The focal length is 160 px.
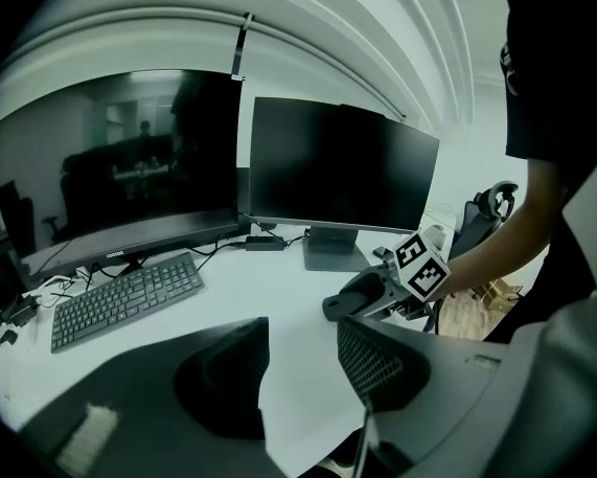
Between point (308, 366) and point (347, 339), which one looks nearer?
point (347, 339)

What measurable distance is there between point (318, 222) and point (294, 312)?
247 mm

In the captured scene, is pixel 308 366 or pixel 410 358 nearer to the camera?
pixel 410 358

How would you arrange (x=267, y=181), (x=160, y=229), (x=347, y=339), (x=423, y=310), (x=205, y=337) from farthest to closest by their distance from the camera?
(x=267, y=181) → (x=160, y=229) → (x=423, y=310) → (x=347, y=339) → (x=205, y=337)

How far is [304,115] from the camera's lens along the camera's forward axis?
32.2 centimetres

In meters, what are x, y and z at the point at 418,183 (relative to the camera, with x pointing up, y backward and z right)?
(0.169, -0.392, 0.362)

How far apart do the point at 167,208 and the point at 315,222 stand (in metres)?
0.363

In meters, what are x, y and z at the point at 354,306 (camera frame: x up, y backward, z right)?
(-0.126, -0.269, 0.104)

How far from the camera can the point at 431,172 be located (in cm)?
37.5

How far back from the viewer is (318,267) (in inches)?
17.89

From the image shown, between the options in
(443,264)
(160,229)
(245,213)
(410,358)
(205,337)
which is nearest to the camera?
(410,358)

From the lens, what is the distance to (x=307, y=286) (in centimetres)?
39.1

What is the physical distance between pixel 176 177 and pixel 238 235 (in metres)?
0.321

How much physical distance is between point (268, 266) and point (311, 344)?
252 mm

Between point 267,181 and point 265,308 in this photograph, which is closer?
point 265,308

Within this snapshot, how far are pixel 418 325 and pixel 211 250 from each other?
0.622 m

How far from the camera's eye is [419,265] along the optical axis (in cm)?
18.9

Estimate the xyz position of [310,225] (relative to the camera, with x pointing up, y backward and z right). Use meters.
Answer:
(0.039, -0.445, 0.032)

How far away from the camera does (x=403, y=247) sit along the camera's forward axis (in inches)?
9.45

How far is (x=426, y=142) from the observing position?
33.9 cm

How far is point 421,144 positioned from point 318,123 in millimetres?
307

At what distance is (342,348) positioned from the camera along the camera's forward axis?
0.089 m

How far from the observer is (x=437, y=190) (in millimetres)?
1854
